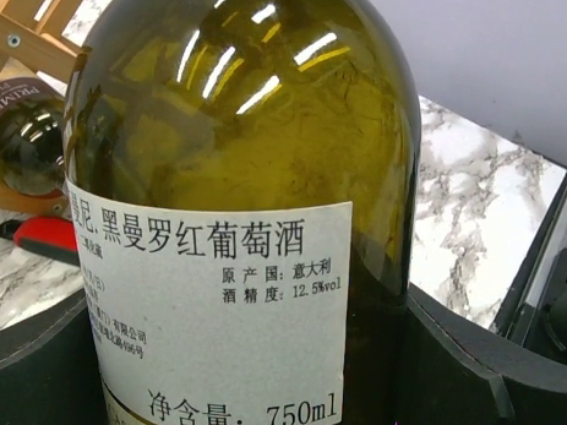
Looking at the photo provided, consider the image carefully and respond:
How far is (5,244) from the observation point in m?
0.37

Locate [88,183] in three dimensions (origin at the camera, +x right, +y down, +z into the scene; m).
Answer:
(-0.033, -0.005, 0.081)

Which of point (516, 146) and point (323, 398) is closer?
point (323, 398)

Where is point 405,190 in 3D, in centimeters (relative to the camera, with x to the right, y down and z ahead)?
(2.3, -0.4, 9.0)

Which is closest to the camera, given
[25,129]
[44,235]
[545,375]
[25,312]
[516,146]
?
[545,375]

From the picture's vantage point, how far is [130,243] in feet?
0.26

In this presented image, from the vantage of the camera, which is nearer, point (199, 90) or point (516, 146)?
point (199, 90)

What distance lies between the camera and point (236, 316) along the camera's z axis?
0.258 ft

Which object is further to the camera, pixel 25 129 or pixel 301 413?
pixel 25 129

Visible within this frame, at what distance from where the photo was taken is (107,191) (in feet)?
0.26

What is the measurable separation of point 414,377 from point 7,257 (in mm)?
353

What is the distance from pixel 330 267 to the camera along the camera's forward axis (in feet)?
0.26

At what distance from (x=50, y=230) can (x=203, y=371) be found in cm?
32.9

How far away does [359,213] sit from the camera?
8.0 centimetres

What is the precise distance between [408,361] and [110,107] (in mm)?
85

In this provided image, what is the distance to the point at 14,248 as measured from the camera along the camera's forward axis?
1.218ft

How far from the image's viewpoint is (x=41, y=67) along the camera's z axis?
1.008 feet

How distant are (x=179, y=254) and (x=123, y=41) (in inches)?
1.43

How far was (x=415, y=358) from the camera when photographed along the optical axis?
4.18 inches

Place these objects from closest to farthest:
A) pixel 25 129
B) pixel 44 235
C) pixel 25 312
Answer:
pixel 25 129 < pixel 25 312 < pixel 44 235

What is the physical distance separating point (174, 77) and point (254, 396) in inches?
2.18

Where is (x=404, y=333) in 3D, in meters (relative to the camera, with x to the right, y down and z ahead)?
(0.029, 0.029, 0.113)
